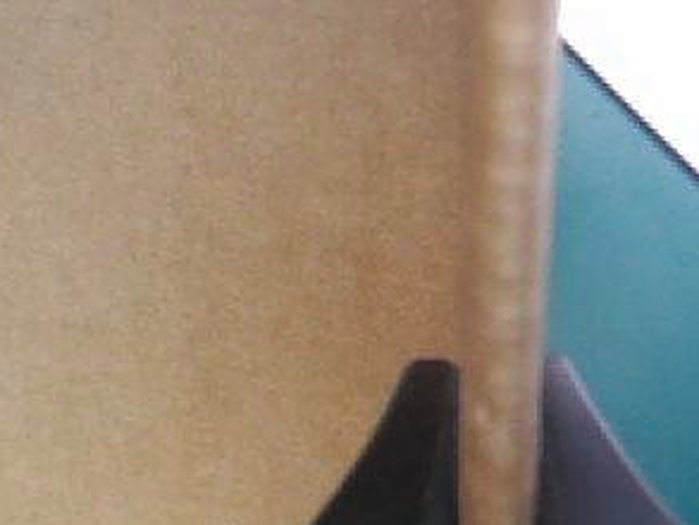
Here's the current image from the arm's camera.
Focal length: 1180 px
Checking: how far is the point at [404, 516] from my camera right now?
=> 3.5 inches.
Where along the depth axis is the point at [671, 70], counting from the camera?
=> 9.9 inches.
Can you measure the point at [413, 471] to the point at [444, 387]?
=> 0.6 inches.
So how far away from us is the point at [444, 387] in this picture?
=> 4.4 inches.
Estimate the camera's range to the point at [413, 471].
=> 3.8 inches.
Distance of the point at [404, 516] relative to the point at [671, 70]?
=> 7.3 inches.
